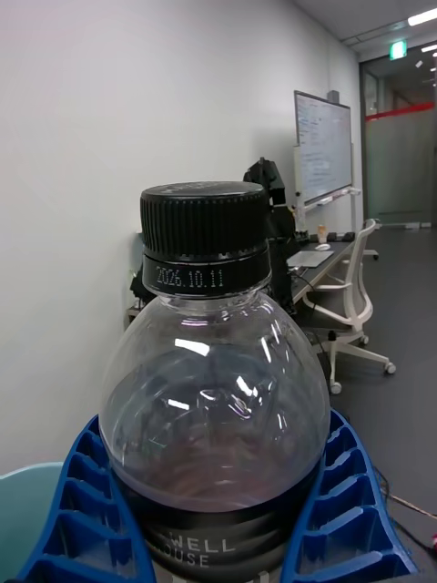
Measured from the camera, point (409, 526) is 126 cm away.
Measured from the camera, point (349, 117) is 395 cm away.
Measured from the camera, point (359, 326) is 201 cm away.
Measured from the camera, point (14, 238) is 137 cm away.
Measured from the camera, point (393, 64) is 544 cm away.
